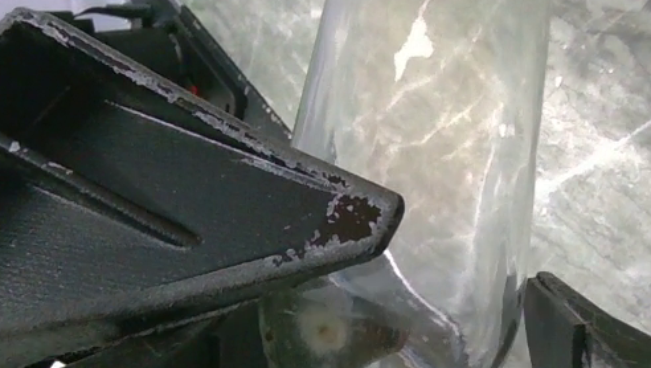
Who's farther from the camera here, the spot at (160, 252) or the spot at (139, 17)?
spot at (139, 17)

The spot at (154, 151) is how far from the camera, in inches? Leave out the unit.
4.5

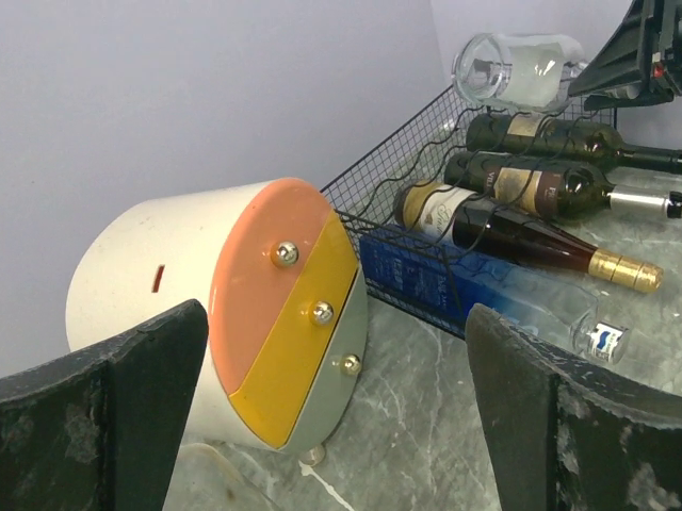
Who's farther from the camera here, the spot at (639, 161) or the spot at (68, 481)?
spot at (639, 161)

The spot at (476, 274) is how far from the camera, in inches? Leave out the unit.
18.8

